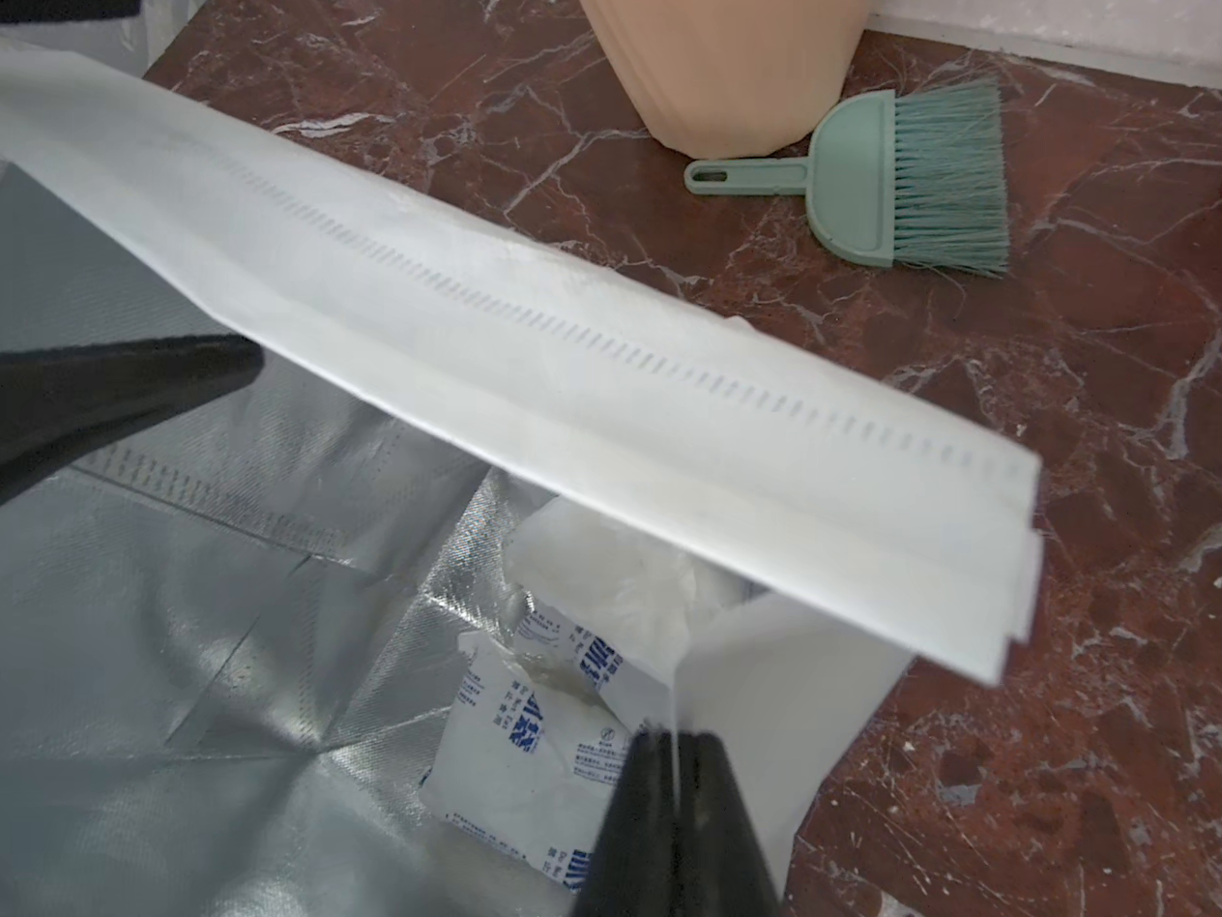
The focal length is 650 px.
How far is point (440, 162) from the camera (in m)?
0.485
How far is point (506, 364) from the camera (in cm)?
9.3
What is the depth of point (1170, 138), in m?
0.390
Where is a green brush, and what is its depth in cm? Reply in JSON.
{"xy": [896, 173], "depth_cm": 40.4}
